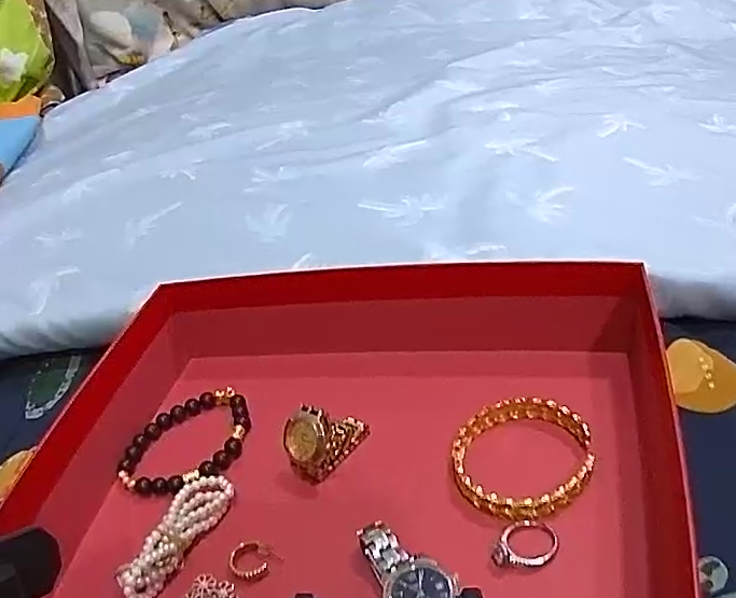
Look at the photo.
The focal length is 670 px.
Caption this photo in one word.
Jewelry

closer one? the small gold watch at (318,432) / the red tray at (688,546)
the red tray

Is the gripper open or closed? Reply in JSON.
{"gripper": "open"}

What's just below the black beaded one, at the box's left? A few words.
a bundle of white pearl-like beads

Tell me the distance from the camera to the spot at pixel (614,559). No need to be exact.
205 millimeters

